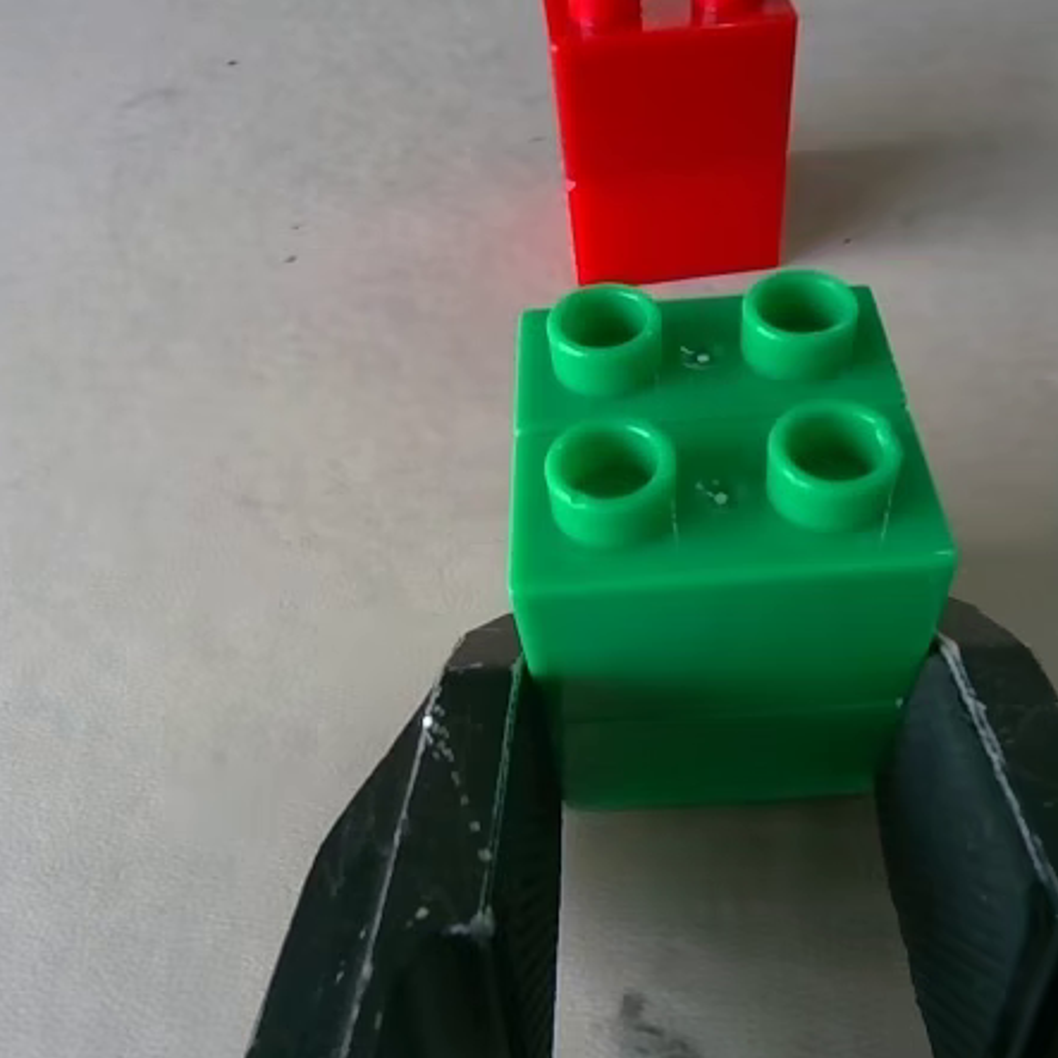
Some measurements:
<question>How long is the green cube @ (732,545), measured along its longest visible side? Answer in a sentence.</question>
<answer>Based on the photo, the length of the green cube @ (732,545) is estimated at 4.7 cm.</answer>
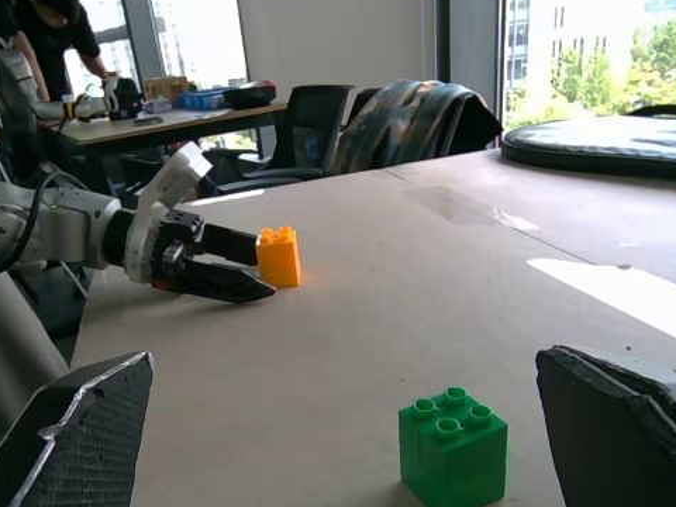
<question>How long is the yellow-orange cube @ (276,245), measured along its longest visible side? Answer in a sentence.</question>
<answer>Based on the photo, the length of the yellow-orange cube @ (276,245) is estimated at 4.3 cm.</answer>
